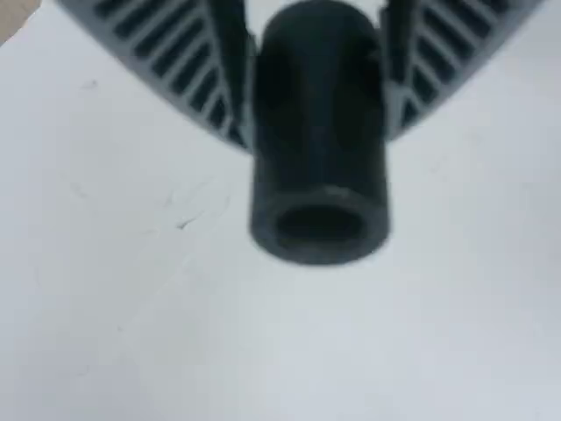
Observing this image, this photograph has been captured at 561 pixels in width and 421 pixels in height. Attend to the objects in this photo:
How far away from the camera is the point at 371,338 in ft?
0.881

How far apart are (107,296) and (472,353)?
0.829 ft

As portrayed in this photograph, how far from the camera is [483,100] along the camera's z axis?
0.281 metres

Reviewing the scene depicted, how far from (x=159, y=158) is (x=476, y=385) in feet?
0.902

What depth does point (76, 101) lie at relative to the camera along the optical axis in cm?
21.3

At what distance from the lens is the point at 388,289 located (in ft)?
0.886

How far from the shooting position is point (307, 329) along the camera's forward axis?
0.257m

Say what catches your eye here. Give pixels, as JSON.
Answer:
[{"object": "black sleeve", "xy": [319, 175]}]

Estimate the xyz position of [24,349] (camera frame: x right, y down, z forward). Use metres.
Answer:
(-0.135, 0.078, 0.215)

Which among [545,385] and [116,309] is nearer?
[116,309]

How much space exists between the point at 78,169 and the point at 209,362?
135mm

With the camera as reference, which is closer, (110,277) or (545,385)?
(110,277)

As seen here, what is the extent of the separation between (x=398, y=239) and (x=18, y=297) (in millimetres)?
228

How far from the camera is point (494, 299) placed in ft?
0.963

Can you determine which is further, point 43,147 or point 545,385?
point 545,385

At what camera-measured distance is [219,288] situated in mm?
241

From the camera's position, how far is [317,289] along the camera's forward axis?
0.842 feet

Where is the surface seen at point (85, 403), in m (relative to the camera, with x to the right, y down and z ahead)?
(-0.107, 0.112, 0.224)
